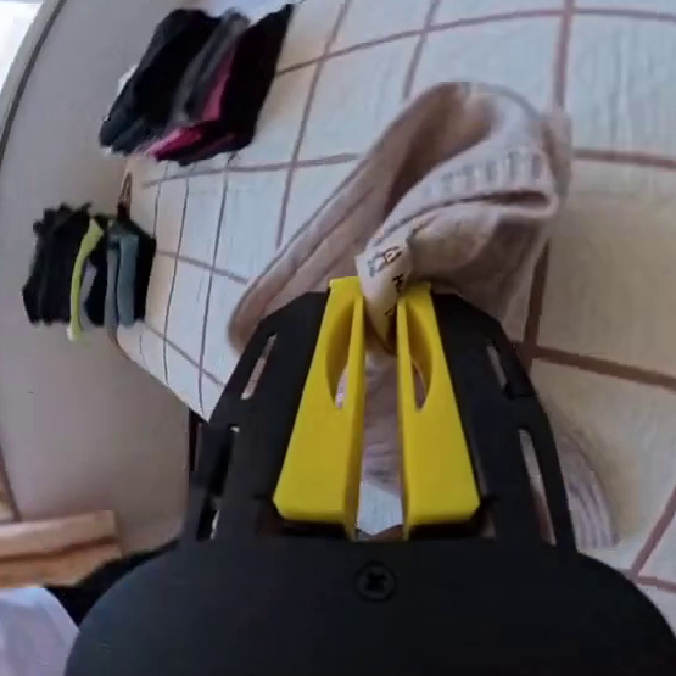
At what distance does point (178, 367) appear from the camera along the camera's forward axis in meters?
0.690

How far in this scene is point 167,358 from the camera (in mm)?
729

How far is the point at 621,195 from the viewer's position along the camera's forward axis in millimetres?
199

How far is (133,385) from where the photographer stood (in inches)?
50.61

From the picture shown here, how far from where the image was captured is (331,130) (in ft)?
1.285

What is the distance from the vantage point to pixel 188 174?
0.644 metres

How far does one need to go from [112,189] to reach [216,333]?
0.845 metres

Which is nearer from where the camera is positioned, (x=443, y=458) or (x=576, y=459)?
(x=443, y=458)

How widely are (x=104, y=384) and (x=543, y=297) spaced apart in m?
1.458

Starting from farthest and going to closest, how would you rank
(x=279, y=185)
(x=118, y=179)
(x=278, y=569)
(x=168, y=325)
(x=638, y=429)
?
(x=118, y=179), (x=168, y=325), (x=279, y=185), (x=638, y=429), (x=278, y=569)

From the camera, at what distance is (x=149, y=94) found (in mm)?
385

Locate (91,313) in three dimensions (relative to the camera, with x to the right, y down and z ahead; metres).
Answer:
(-0.603, -0.054, 0.725)

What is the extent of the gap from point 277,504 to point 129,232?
0.933 metres

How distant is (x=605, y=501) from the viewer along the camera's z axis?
215 mm

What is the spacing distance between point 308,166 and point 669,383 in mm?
462

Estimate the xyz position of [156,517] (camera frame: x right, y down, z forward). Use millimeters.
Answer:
(-958, 911, 1517)

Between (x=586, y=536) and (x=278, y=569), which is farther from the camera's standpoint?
(x=586, y=536)

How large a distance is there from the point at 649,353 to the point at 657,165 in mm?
158

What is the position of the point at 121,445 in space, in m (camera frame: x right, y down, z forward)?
(-0.946, 0.458, 1.296)

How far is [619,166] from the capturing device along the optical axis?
0.647 feet

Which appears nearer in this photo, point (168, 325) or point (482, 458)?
point (482, 458)

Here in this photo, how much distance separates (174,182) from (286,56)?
38.1cm

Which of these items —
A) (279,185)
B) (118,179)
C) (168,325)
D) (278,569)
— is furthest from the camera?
(118,179)
